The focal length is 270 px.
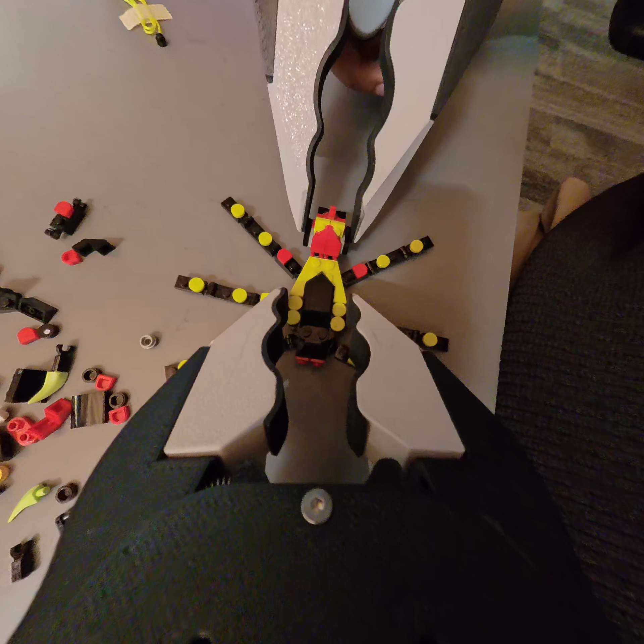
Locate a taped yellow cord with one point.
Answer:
(146, 17)

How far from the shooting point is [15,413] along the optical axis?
136 millimetres

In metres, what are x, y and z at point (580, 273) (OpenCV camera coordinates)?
(0.163, -0.031, 0.171)

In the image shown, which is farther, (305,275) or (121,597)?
(305,275)

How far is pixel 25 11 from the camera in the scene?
0.19m

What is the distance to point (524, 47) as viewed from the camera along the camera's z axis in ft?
0.80

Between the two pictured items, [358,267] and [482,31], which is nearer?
[482,31]

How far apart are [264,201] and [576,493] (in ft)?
0.77

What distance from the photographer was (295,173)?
13.3 cm

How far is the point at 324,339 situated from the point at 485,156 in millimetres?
197

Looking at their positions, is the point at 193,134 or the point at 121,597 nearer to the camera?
the point at 121,597

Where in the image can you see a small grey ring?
(150, 340)

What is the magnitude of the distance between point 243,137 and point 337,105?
76 mm

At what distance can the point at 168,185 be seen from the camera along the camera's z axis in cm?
17.4

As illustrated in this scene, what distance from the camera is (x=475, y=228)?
192 mm

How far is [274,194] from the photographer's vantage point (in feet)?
0.59

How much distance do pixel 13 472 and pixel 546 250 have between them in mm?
335

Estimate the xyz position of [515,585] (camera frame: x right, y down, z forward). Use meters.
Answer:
(0.030, 0.040, 0.041)

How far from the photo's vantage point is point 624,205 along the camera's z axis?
18.7 cm
